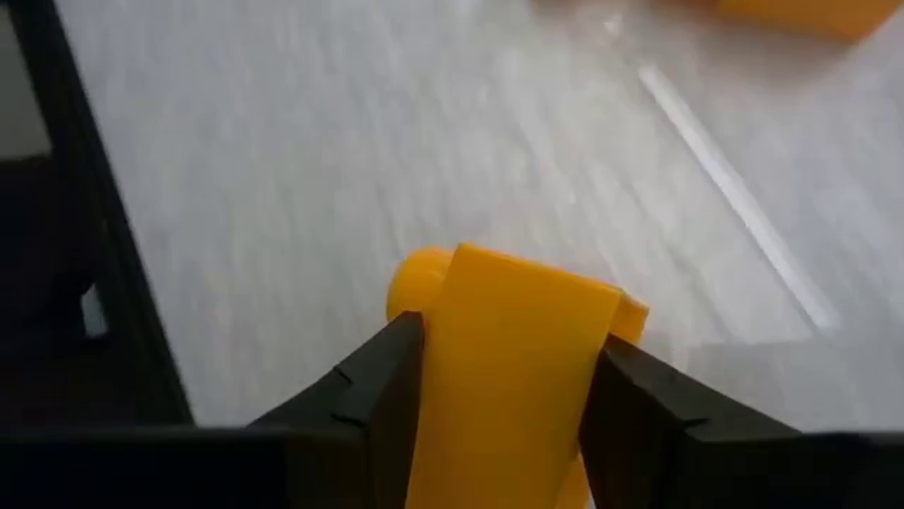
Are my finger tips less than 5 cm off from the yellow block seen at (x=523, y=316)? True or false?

True.

